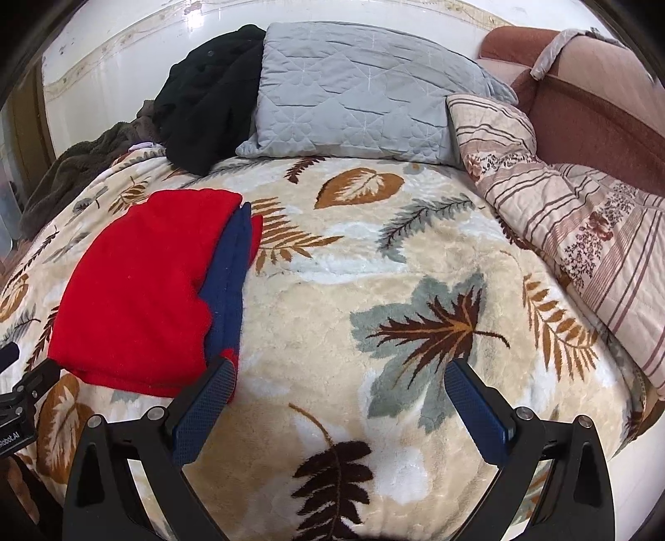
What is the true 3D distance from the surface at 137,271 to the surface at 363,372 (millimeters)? 205
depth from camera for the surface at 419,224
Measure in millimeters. 319
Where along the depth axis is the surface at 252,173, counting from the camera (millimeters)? 413
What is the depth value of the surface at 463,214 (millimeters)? 320
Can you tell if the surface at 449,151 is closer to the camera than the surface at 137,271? no
